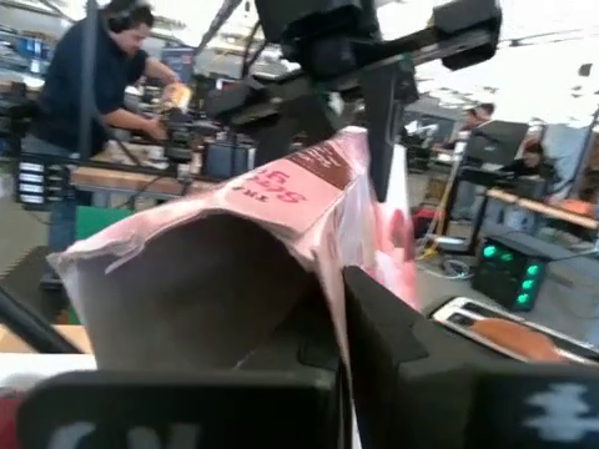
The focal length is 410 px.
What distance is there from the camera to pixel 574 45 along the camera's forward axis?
4.02m

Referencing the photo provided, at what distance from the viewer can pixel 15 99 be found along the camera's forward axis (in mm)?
1497

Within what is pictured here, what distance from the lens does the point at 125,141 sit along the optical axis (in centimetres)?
179.1

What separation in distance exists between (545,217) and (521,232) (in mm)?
225

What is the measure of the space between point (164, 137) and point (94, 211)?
16.31 inches

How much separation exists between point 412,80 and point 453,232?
166.30 inches

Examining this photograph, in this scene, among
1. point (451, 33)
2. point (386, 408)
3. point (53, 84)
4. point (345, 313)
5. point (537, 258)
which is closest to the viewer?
point (386, 408)

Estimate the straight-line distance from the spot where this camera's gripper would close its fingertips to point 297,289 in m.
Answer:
0.01

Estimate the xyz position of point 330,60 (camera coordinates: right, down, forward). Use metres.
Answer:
(0.018, -0.098, 0.239)

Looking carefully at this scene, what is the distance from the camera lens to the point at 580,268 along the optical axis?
9.507 ft

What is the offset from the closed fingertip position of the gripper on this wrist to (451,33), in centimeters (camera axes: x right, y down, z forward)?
(7.3, -12.1, 10.8)

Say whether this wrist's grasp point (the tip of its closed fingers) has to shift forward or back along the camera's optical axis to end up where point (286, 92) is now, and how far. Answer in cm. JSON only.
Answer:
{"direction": "forward", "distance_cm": 14.2}

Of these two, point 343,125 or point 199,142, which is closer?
point 343,125

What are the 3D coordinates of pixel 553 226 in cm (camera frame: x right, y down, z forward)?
(214.5, 1.5, 343.4)

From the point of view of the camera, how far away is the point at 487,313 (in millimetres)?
431

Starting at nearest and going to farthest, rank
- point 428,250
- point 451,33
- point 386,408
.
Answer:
1. point 386,408
2. point 451,33
3. point 428,250

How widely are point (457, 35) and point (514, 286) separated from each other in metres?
3.27

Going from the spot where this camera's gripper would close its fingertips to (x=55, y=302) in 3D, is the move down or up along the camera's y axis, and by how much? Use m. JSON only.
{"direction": "down", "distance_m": 0.383}

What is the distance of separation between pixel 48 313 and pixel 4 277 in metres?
0.51

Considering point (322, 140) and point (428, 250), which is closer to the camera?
point (322, 140)

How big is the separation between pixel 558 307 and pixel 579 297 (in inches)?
7.54

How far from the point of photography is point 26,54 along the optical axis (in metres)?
3.85

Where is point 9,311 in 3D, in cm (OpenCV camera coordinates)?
(-28.2, 8.4, 38.6)

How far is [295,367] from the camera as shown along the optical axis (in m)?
0.06

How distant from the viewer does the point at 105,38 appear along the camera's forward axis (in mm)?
1677

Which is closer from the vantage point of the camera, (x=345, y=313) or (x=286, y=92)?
(x=345, y=313)

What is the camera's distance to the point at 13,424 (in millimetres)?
340
